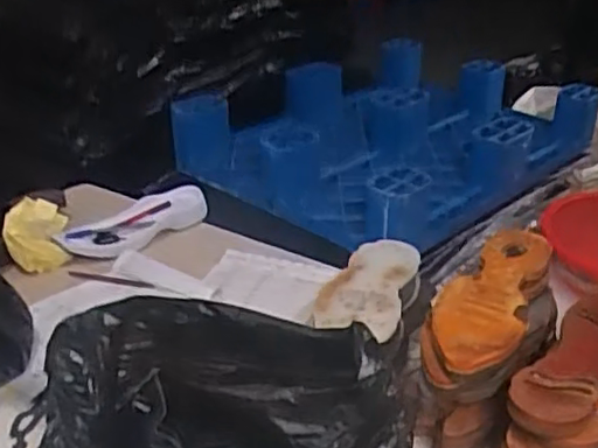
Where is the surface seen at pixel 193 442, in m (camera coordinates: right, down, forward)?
(-0.107, 0.228, 0.788)

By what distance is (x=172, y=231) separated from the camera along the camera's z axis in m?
1.326

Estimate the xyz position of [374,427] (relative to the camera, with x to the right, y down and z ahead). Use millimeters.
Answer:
(61, 161, 583)

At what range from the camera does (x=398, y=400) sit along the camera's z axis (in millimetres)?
616

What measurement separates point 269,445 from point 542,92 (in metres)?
1.698

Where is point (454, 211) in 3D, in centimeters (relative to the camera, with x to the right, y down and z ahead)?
(31.0, -2.4, 144.8)

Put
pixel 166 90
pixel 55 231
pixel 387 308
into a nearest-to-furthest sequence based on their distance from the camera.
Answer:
pixel 387 308
pixel 55 231
pixel 166 90

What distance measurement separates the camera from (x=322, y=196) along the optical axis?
156.1cm

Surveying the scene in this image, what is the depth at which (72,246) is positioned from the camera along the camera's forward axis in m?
1.251

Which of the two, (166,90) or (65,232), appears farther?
(166,90)

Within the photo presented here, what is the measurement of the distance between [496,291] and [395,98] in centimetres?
86.9

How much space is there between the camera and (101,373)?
2.367 feet

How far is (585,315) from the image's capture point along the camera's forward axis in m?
0.845

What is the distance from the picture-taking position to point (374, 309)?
0.885 meters

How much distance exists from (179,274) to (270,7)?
3.073 feet

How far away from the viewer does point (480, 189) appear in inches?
61.69

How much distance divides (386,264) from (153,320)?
0.343 meters

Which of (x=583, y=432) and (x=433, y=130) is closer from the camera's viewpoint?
(x=583, y=432)

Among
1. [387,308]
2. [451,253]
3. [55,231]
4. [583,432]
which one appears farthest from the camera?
[451,253]

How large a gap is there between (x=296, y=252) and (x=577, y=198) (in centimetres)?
85.6

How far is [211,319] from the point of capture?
744 millimetres

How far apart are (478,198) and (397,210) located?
0.331m

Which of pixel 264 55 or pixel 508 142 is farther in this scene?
pixel 264 55
